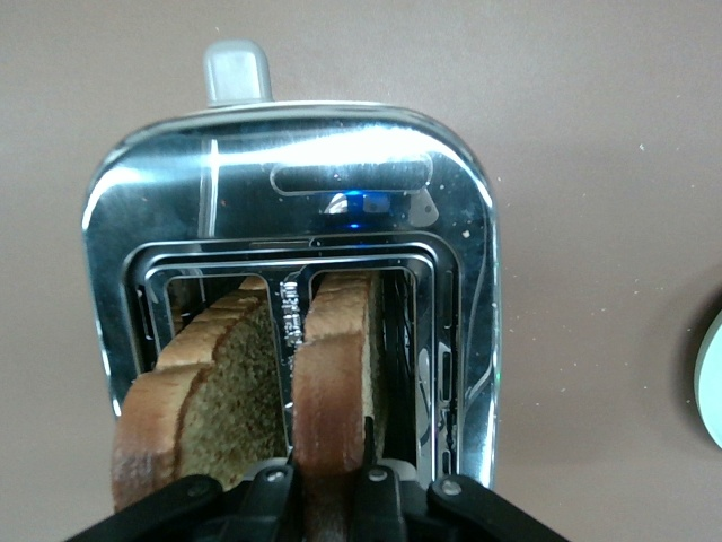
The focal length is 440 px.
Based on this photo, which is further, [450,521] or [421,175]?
[421,175]

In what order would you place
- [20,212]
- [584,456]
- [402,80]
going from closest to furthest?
[402,80]
[20,212]
[584,456]

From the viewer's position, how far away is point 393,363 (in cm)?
18.2

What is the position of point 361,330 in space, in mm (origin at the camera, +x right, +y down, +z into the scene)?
(-1, 17, 138)

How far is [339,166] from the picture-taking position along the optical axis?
0.454ft

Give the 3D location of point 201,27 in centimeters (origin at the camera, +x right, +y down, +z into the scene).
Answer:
(-11.1, -16.9, 29.4)

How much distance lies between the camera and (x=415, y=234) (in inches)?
5.81

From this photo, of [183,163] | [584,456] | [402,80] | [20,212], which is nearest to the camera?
[183,163]

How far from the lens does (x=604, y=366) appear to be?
0.364m

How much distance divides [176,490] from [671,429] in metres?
0.425

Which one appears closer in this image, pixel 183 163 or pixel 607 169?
pixel 183 163

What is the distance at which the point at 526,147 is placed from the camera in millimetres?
315

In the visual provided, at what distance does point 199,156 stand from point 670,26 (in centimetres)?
32.8

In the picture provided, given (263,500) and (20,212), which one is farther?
(20,212)

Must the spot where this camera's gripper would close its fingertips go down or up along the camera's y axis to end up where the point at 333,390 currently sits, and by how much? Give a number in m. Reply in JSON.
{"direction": "up", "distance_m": 0.031}

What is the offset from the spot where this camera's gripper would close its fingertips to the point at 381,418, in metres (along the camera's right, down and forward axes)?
(0.018, -0.002, 0.019)

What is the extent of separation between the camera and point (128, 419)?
13.3 centimetres

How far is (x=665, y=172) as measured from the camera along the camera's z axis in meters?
0.319

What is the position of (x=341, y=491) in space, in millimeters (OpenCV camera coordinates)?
(-6, 59, 118)

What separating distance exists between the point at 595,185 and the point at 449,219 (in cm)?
23.2

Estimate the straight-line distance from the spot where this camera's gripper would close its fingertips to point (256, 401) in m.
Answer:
0.042

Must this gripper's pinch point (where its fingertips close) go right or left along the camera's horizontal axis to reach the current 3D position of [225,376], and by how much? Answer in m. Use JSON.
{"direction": "left", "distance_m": 0.041}

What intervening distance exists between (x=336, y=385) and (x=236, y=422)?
2.62 inches

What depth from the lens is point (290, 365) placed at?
160 millimetres

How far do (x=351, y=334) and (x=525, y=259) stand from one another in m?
0.243

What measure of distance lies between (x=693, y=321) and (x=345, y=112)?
358 mm

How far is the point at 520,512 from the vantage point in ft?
0.330
